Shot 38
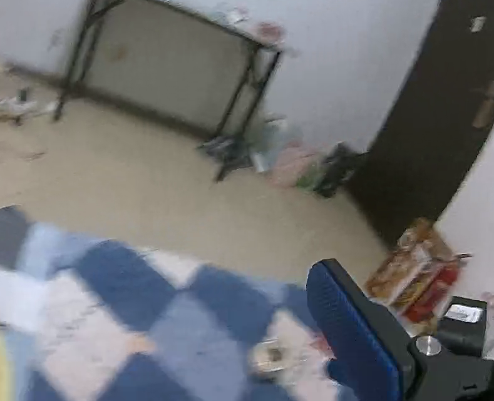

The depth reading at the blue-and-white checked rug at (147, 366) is 1.2 ft.
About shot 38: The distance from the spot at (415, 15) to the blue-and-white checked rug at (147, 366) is 8.0 ft.
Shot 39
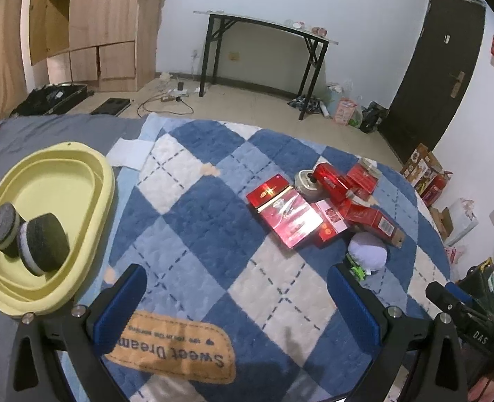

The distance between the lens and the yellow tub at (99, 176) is 0.8 ft.
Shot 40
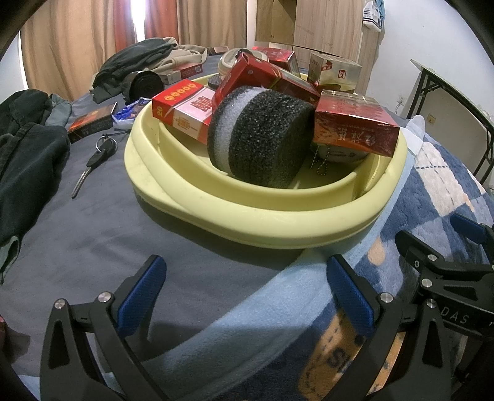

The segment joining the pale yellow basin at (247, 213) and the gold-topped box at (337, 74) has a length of 0.5 ft.
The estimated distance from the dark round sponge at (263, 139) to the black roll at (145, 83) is 0.9 ft.
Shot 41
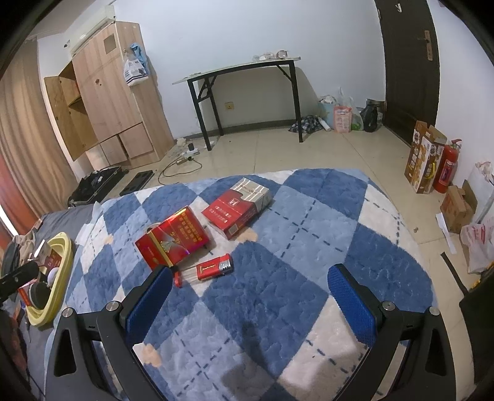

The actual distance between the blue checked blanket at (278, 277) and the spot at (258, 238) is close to 0.2 ft.
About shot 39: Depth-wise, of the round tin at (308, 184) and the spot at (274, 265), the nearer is the spot at (274, 265).
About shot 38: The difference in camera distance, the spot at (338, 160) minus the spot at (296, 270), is 2.3 ft.
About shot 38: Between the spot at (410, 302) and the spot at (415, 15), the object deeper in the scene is the spot at (415, 15).
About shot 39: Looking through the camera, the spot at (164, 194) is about 0.9 ft away.
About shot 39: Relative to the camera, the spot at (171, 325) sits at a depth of 0.6 ft.
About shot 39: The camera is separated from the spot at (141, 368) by 0.5 ft.
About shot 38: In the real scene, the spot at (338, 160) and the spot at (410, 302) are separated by 3.4 ft, point to point.
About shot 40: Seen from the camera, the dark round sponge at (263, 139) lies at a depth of 0.3 ft.
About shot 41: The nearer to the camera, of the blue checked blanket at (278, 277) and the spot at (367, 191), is the blue checked blanket at (278, 277).
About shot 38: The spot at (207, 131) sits 7.1 ft from the camera.
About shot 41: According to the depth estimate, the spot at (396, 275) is 0.5 ft from the camera.
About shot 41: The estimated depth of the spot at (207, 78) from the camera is 4.6 ft.
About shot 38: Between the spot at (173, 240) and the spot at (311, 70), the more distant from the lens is the spot at (311, 70).
